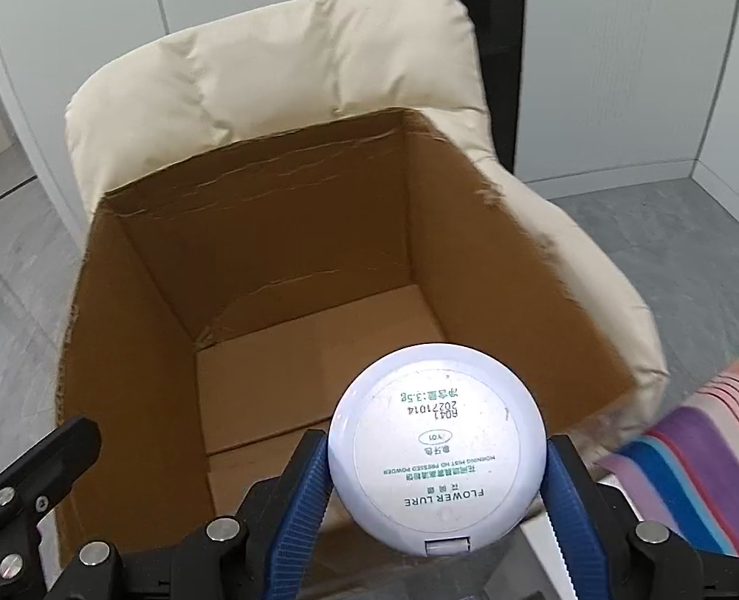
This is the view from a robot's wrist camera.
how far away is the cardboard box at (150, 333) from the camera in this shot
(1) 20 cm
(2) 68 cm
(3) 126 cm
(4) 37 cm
(4) 37 cm
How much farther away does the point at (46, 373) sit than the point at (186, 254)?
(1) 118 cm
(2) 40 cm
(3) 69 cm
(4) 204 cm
(3) 69 cm
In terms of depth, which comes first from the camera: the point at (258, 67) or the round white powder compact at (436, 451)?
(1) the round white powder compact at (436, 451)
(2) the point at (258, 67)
(1) the round white powder compact at (436, 451)
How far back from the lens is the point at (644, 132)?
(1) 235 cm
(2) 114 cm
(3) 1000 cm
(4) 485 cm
(2) 114 cm
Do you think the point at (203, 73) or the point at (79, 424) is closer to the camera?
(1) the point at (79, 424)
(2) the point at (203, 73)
(1) the point at (79, 424)
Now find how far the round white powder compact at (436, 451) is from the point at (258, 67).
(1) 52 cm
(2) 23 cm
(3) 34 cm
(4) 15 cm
(1) 52 cm
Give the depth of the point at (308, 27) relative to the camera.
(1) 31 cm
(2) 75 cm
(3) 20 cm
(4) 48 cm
(4) 48 cm
